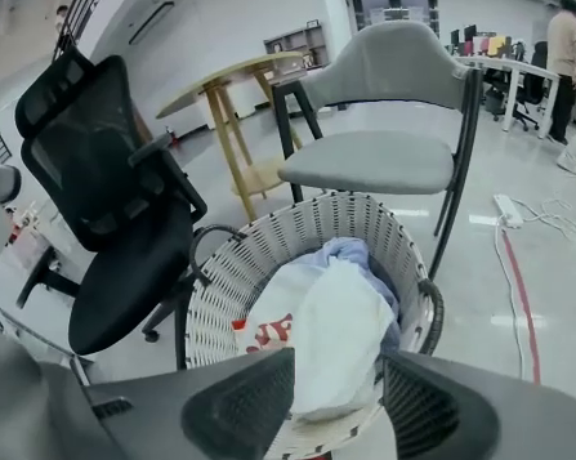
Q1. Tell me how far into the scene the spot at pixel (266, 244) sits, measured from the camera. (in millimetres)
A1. About 427 mm.

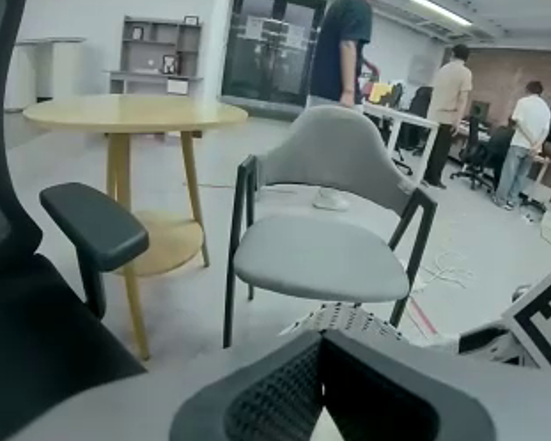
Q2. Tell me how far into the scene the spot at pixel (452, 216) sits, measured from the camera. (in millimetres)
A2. About 2097 mm.

